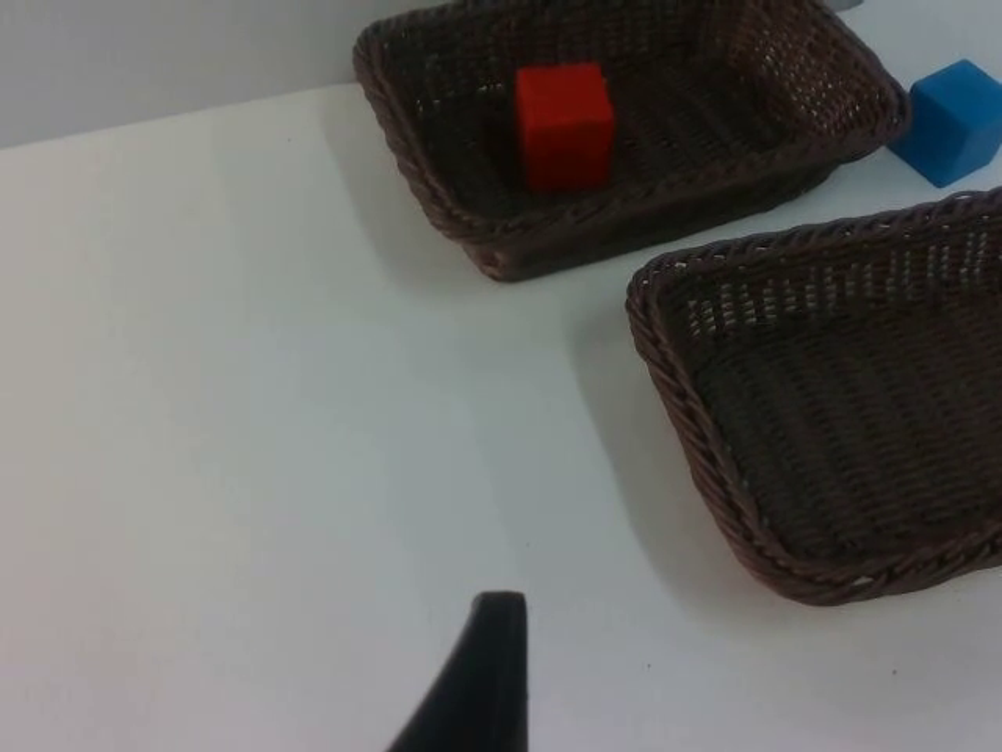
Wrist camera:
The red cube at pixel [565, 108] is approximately 5 centimetres in width.
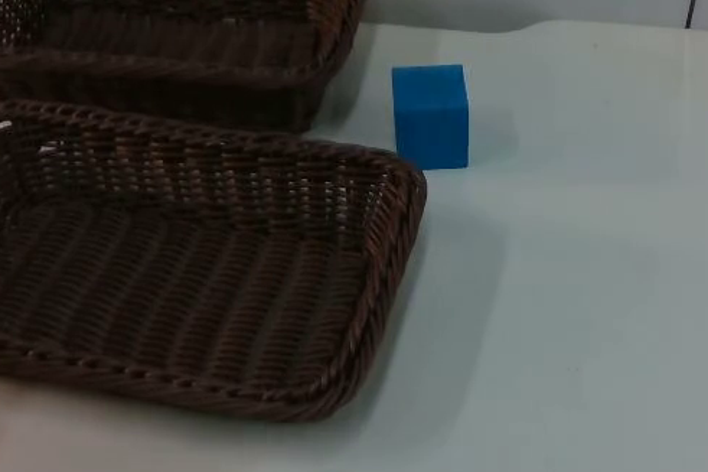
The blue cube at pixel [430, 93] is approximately 5 centimetres in width.
